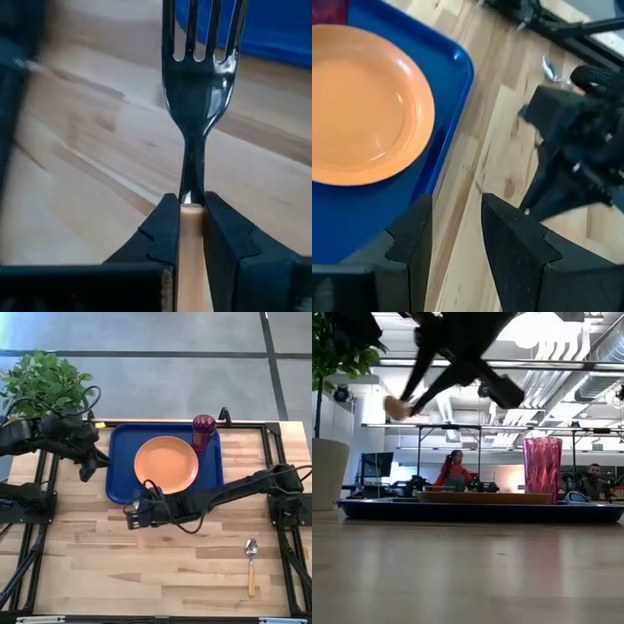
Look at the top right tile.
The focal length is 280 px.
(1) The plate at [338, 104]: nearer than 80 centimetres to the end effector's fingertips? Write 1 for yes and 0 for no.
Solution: 1
